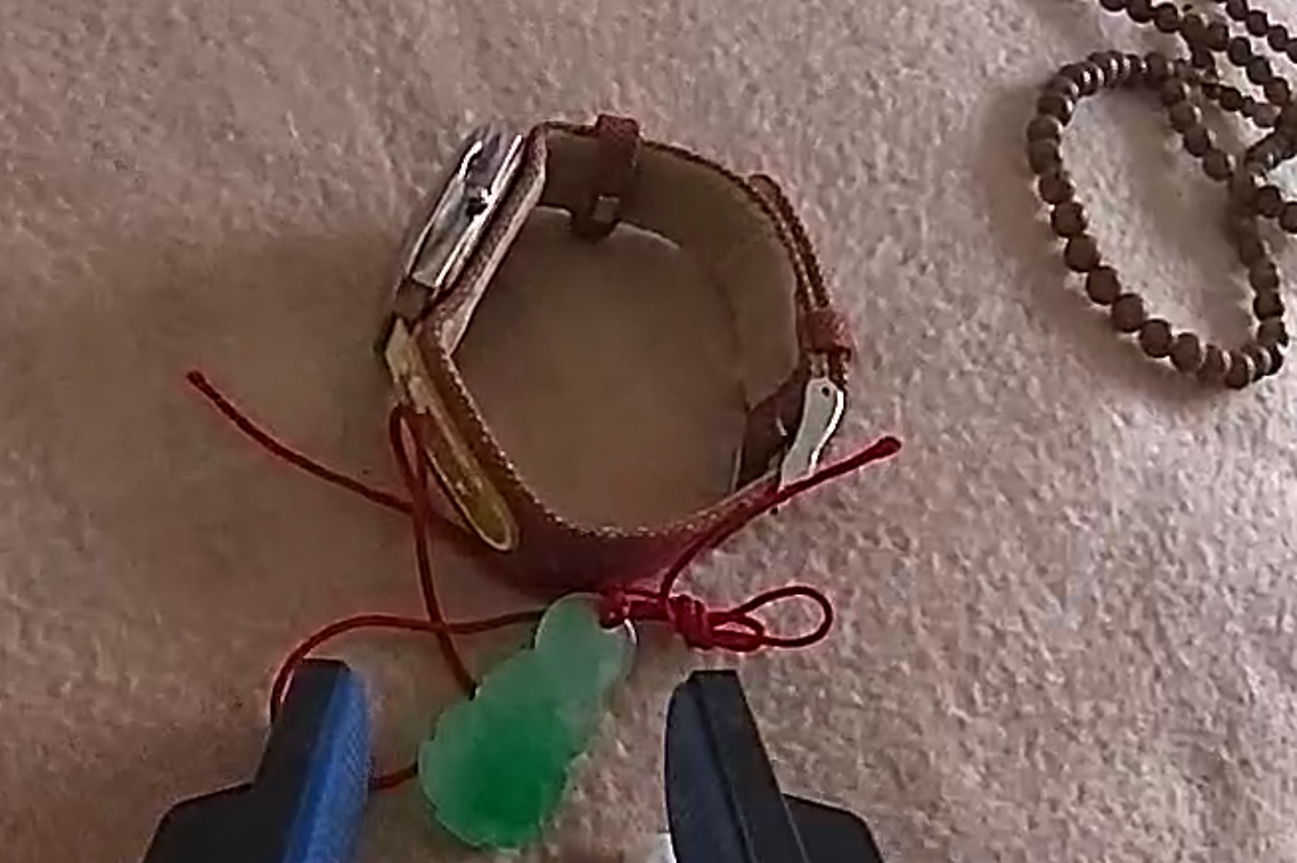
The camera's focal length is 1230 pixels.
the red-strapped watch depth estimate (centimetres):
16
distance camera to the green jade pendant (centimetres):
13
